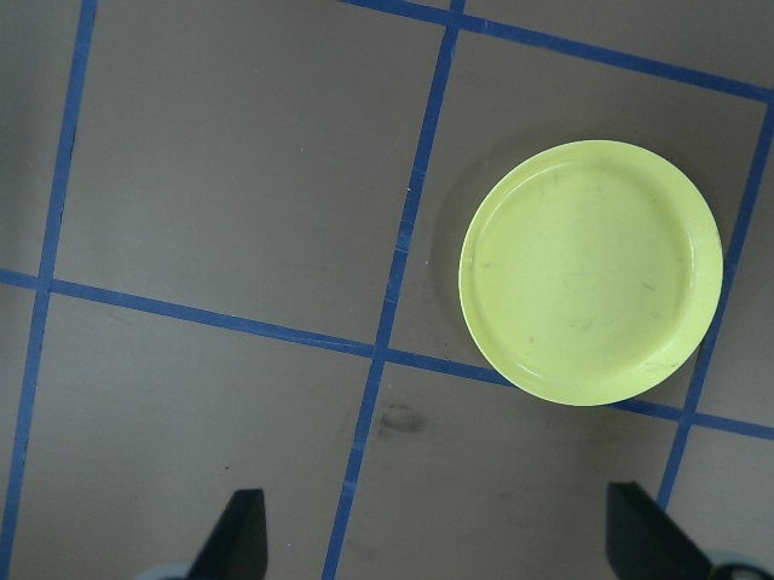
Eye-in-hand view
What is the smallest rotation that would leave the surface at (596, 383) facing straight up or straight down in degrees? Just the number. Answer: 23
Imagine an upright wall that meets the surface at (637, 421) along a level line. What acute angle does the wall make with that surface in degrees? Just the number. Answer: 90
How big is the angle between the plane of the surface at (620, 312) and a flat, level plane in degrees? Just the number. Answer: 1
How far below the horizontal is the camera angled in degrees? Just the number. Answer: 83
